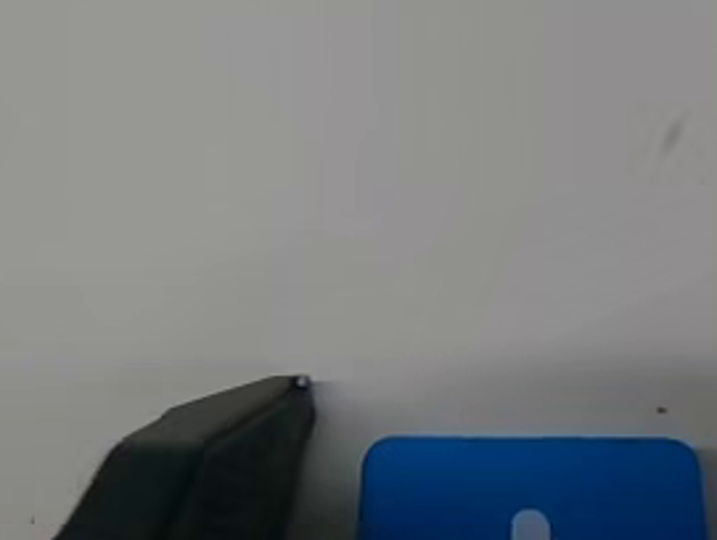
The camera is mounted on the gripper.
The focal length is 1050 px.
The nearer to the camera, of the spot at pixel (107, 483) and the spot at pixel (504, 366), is the spot at pixel (107, 483).
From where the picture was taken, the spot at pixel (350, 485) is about 0.107 metres away.
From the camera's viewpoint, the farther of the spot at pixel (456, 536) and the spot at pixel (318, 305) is the spot at pixel (318, 305).
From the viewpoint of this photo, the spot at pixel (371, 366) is 0.112 metres away.
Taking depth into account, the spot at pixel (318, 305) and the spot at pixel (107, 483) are 0.043 metres apart.
